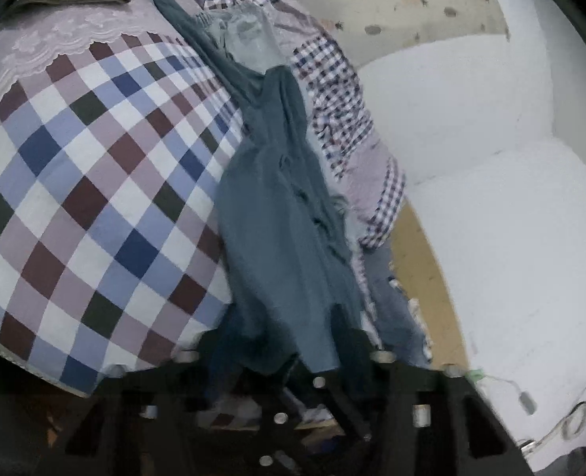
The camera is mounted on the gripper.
true distance point x=223, y=150 to point x=246, y=249: 0.127 metres
direct distance point x=133, y=328–point x=301, y=145: 0.499 metres
point x=301, y=145 distance from viewpoint: 0.534 metres
depth to point x=133, y=328: 0.142 metres
camera range to point x=407, y=167: 1.643 metres
point x=246, y=249 range from camera: 0.250 metres
